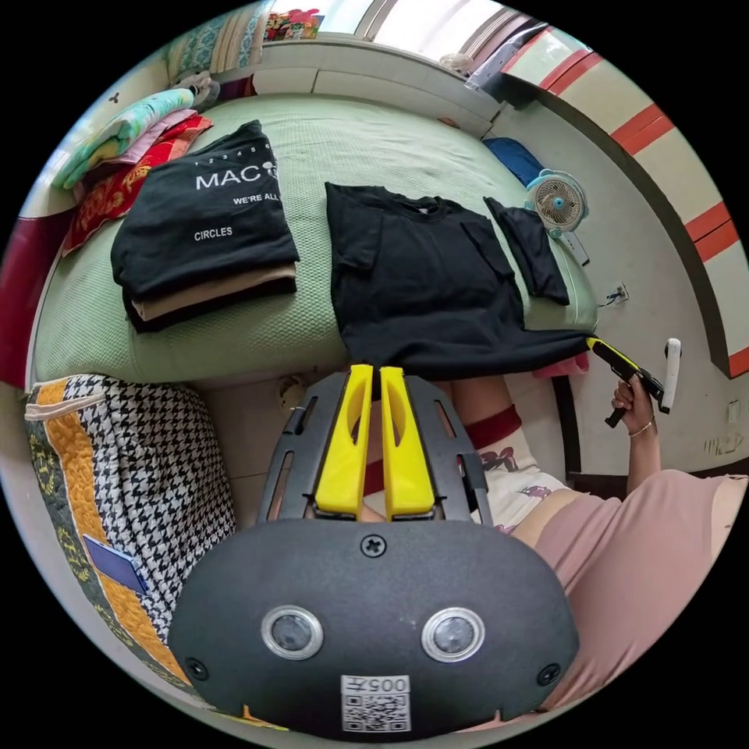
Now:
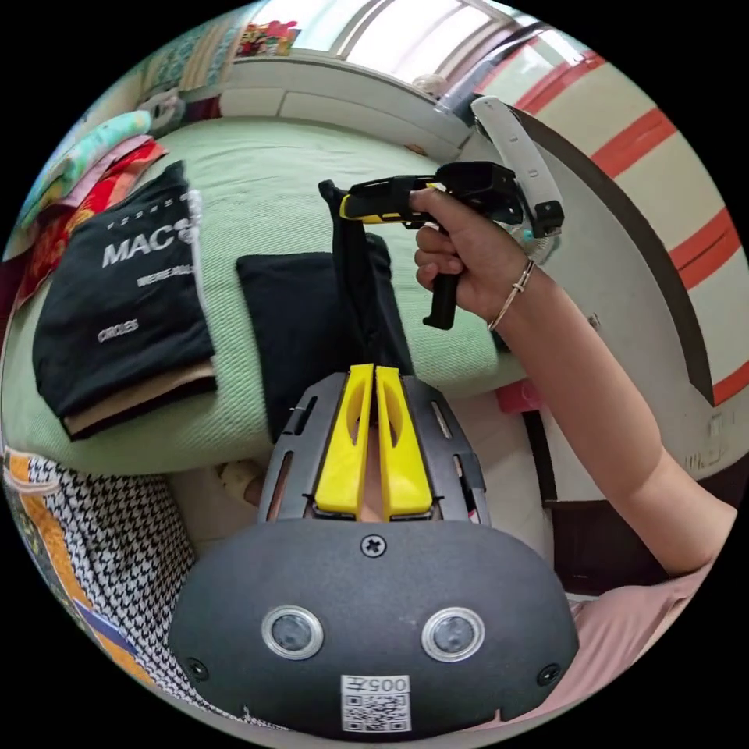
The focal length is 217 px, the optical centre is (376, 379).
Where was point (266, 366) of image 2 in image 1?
[339, 276]
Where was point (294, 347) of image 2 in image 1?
[363, 264]
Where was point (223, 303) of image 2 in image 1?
[300, 230]
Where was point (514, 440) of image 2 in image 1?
[543, 405]
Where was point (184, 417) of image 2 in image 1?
[262, 314]
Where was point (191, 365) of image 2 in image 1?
[278, 265]
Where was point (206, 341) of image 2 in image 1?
[293, 249]
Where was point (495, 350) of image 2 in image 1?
[529, 295]
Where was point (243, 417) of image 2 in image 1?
[316, 316]
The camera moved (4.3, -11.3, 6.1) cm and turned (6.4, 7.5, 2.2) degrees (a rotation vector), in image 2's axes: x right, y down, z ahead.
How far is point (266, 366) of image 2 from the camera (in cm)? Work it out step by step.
Match in image 1: (339, 276)
Lens distortion: too large to triangulate
Depth ≈ 28.6 cm
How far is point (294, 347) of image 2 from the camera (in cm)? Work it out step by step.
Match in image 1: (363, 264)
Lens distortion: too large to triangulate
Depth ≈ 30.6 cm
